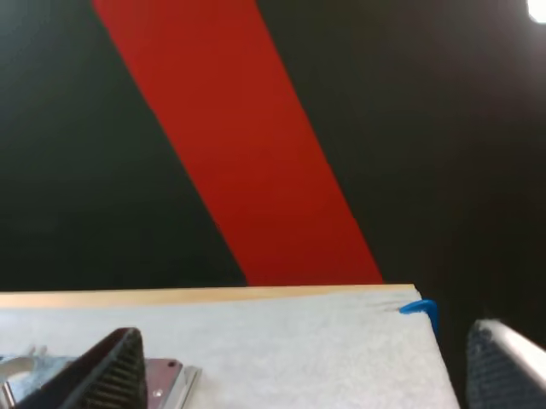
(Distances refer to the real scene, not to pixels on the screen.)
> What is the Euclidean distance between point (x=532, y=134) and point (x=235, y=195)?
60.4 cm
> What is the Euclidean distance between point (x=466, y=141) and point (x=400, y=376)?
54.3 cm
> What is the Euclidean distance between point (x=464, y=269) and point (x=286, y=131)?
49.7 cm
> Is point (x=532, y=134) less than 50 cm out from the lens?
no
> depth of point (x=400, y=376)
65.3 cm
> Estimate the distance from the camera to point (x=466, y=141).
101.7 cm
